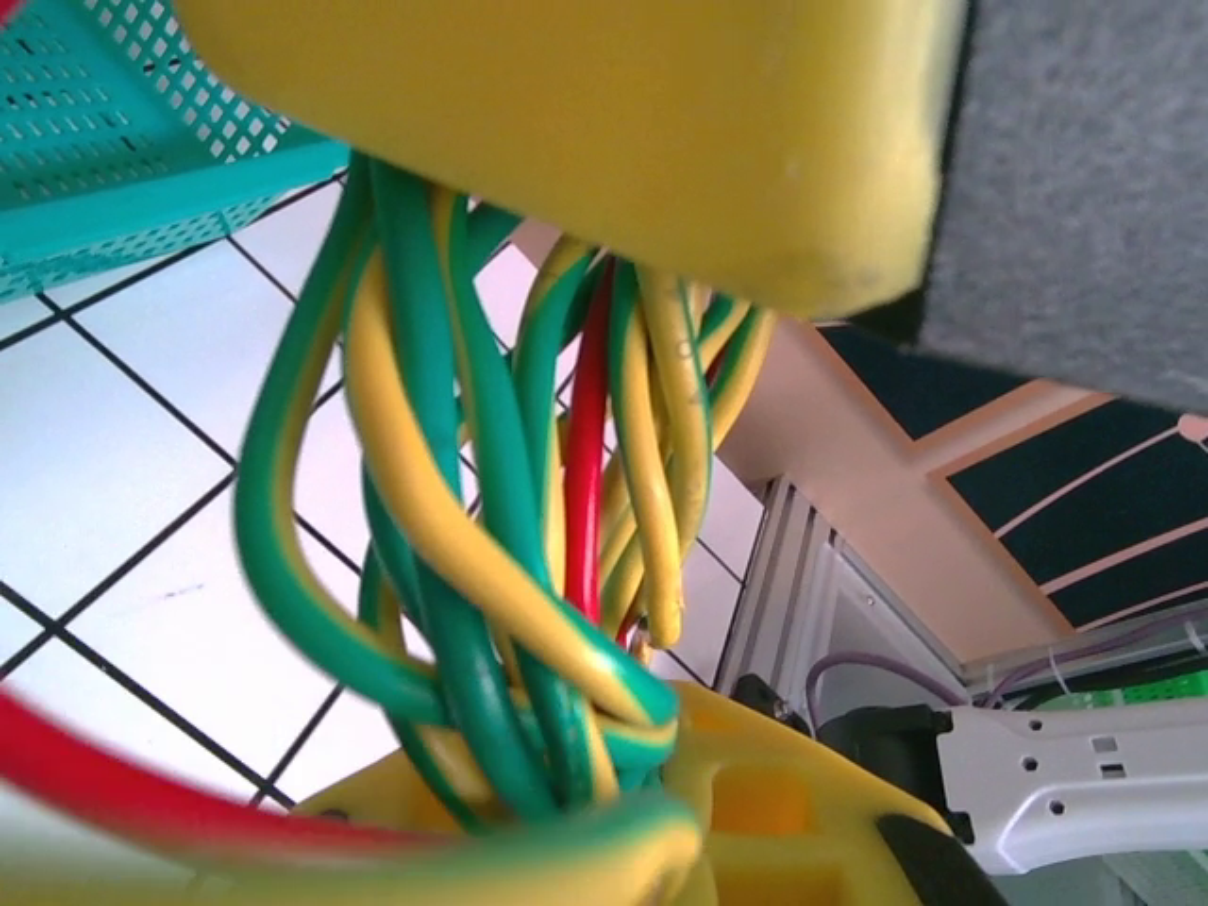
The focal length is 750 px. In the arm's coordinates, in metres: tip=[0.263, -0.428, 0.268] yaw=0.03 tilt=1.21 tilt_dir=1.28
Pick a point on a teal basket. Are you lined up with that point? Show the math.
Teal basket: pixel (136, 159)
Spot straight below the gripper: (122, 897)
Offset right in the image ≈ -0.108 m
Offset up in the image ≈ 0.321 m
Image right, in the arm's axes = (cos(yaw), sin(yaw)) = (cos(0.03), sin(0.03)) = (1.000, 0.030)
Image up, in the arm's axes = (-sin(yaw), cos(yaw)) = (-0.030, 1.000)
Move = offset right × image right + offset up × image up = -0.108 × (1.000, 0.030) + 0.321 × (-0.030, 1.000) = (-0.118, 0.318) m
Target = tip + move = (0.263, -0.428) + (-0.118, 0.318) = (0.145, -0.110) m
Length of the move = √((-0.118)² + 0.318²) = 0.339 m
Lined up (within 0.02 m)? 0.339 ≥ 0.02, so no
